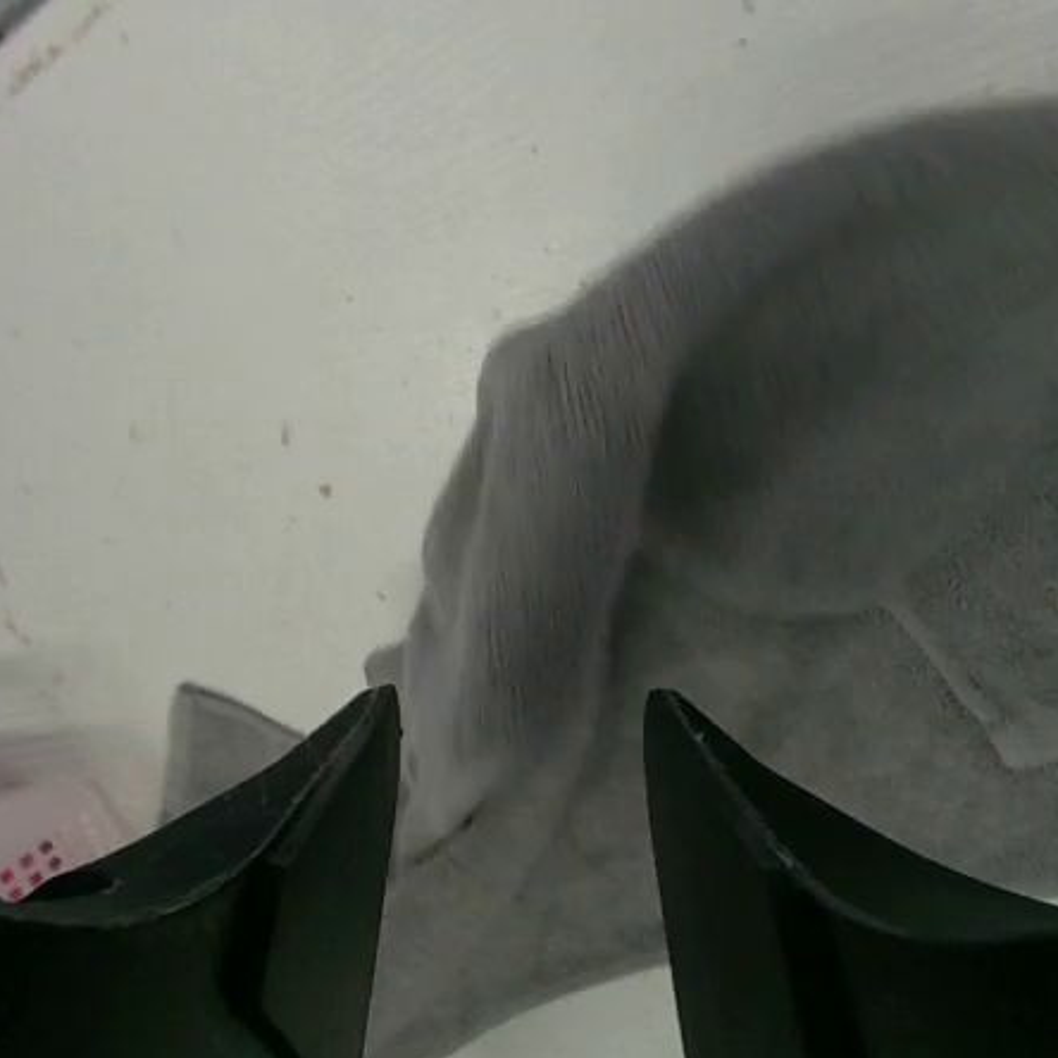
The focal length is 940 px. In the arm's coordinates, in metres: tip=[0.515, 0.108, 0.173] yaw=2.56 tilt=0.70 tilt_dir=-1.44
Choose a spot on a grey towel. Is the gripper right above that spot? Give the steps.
Grey towel: pixel (887, 465)
Spot straight below the gripper: (781, 483)
Offset right in the picture: about 0.028 m
Offset up in the picture: about 0.008 m
Picture right, in the arm's axes = (cos(yaw), sin(yaw)) = (cos(2.56), sin(2.56)) = (-0.836, 0.549)
Picture up, in the arm's axes = (-sin(yaw), cos(yaw)) = (-0.549, -0.836)
Move = offset right * picture right + offset up * picture up = 0.028 * (-0.836, 0.549) + 0.008 * (-0.549, -0.836) = (-0.028, 0.009) m
New position = tip + move = (0.515, 0.108) + (-0.028, 0.009) = (0.487, 0.117) m
Distance to move = sqrt((-0.028)^2 + 0.009^2) = 0.029 m
Lined up (within 0.02 m)? 0.029 >= 0.02, so no
